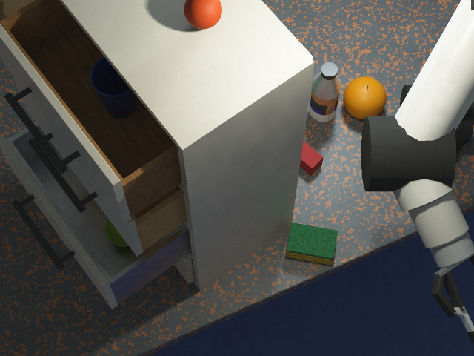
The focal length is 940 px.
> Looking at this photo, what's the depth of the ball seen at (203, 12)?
1.20 m
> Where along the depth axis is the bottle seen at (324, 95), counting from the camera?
1.74 m
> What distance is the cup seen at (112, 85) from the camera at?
1.35 m
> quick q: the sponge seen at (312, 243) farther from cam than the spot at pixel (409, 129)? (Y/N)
Y
